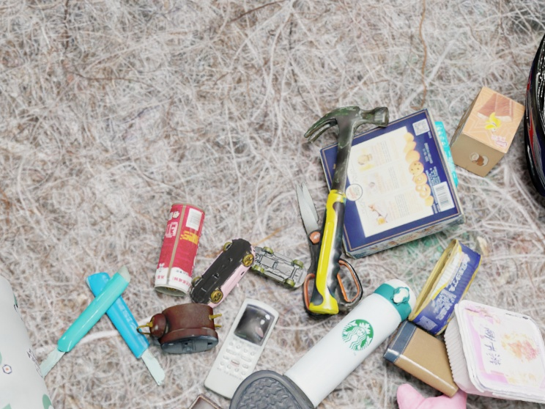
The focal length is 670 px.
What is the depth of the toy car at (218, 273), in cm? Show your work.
Opposite edges: (248, 241), (195, 302)
Physical size parallel to the image plane: about 12.0 cm
Apparent size = sqrt((248 - 195)^2 + (302 - 241)^2) = 81 px
Distance = focal length * physical size / apparent size = 670 * 12.0 / 81 = 99.3 cm
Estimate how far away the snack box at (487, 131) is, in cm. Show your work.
Opposite edges: (504, 95), (467, 170)
Physical size parallel to the image plane: about 13.6 cm
Apparent size = sqrt((504 - 467)^2 + (170 - 95)^2) = 84 px
Distance = focal length * physical size / apparent size = 670 * 13.6 / 84 = 108.5 cm
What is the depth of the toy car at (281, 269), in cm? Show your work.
Opposite edges: (254, 256), (305, 277)
Physical size parallel to the image plane: about 8.4 cm
Apparent size = sqrt((305 - 254)^2 + (277 - 256)^2) = 55 px
Distance = focal length * physical size / apparent size = 670 * 8.4 / 55 = 102.3 cm
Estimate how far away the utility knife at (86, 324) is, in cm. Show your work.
Opposite edges: (128, 272), (40, 375)
Physical size parallel to the image plane: about 19.5 cm
Apparent size = sqrt((128 - 40)^2 + (375 - 272)^2) = 135 px
Distance = focal length * physical size / apparent size = 670 * 19.5 / 135 = 96.8 cm
